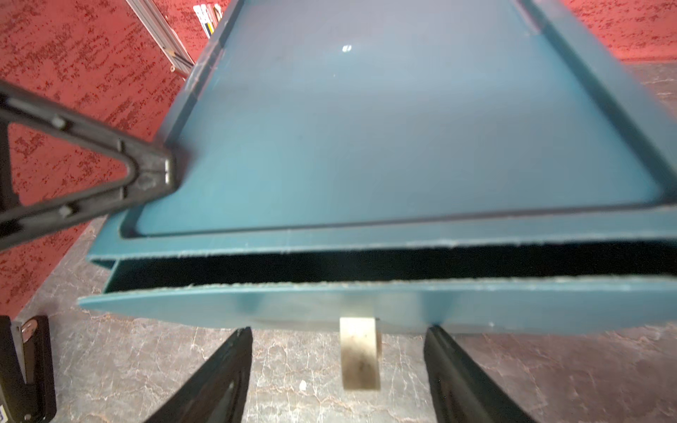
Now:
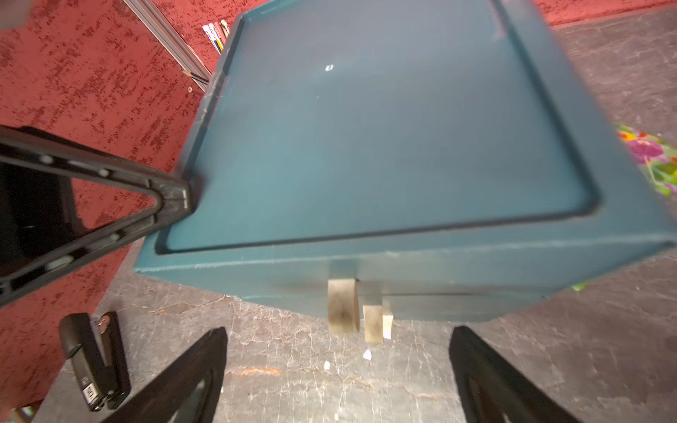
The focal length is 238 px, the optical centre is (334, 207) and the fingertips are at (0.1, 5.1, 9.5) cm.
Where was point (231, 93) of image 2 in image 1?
[227, 66]
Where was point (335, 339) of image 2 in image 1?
[314, 355]
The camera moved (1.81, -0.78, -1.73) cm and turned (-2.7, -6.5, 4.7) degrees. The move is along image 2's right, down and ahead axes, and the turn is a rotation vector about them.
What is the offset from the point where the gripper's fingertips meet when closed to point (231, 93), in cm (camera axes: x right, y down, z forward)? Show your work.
In image 1: (227, 66)
Lens distortion: small
With the camera's turn undone = (227, 66) rotated by (2.7, 6.5, -4.7) degrees = (244, 66)
Shift in y = 66 - 93 = -27 px
Pixels from centre = 66 - 207 = -141 px
Depth = (focal length * move down - pixels from centre * move ahead) / shift = (238 * (-0.78) - (-141) * (-1.73)) / (-27) = (-185.64 - 243.93) / (-27) = -429.57 / (-27) = 15.9 cm
Right of the camera: about -6.9 cm
Down from the camera: about -7.1 cm
Offset = (right, down, depth) - fingertips = (-6.9, -7.1, 15.9) - (0.1, 5.1, 9.5) = (-7.0, -12.2, 6.4) cm
Between the fingers? no
